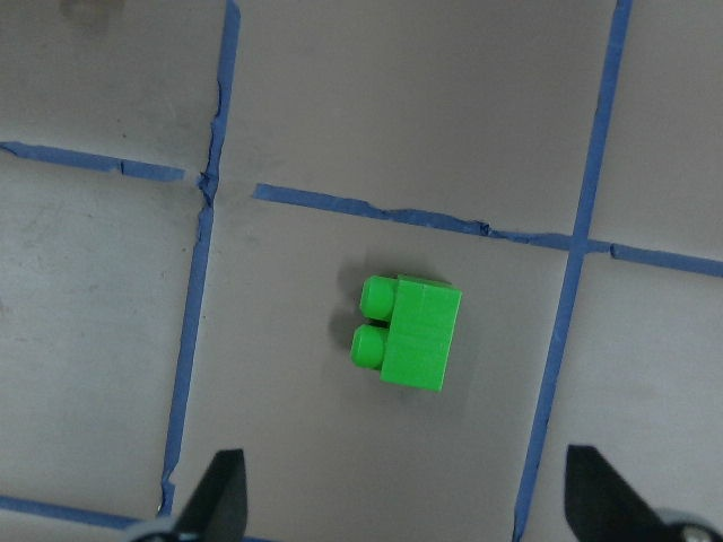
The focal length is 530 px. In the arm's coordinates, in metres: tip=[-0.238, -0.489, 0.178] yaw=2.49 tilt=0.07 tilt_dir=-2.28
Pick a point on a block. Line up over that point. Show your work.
Block: pixel (404, 344)
Spot straight below the gripper: (384, 356)
Error right in the image ≈ 0.012 m
Error up in the image ≈ 0.007 m
Image right, in the arm's axes = (cos(yaw), sin(yaw)) = (cos(2.49), sin(2.49)) = (-0.795, 0.606)
Image up, in the arm's axes = (-sin(yaw), cos(yaw)) = (-0.606, -0.795)
Move = error right × image right + error up × image up = 0.012 × (-0.795, 0.606) + 0.007 × (-0.606, -0.795) = (-0.014, 0.002) m
New position = tip + move = (-0.238, -0.489) + (-0.014, 0.002) = (-0.252, -0.487) m
Distance to move = √((-0.014)² + 0.002²) = 0.014 m
Lined up already (within 0.02 m)? 0.014 < 0.02, so yes
